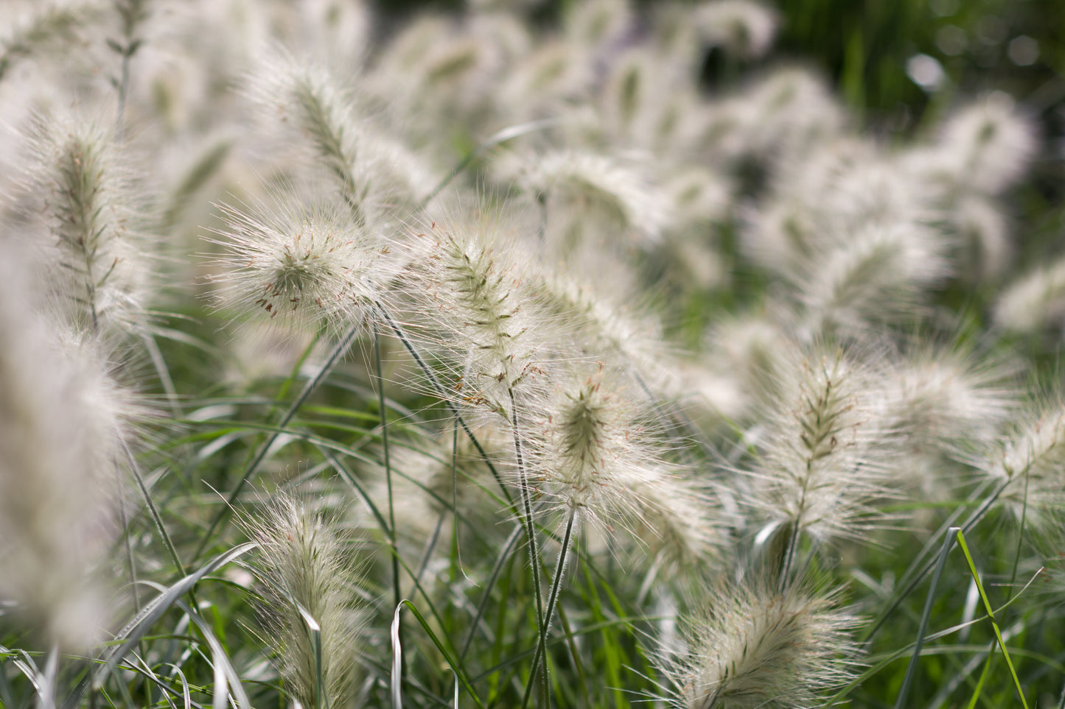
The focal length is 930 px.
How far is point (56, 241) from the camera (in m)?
0.451
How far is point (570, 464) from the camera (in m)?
0.380
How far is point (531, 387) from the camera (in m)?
0.397
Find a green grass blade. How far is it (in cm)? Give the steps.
Location: (992, 616)
Edges: (959, 529), (1026, 708)
Span in the image = √((1026 - 959)² + (708 - 529)²) = 191 px
Real span ≈ 8.0 cm
Depth = focal length · real span / span in the image = 930 · 8.0 / 191 = 39.0 cm
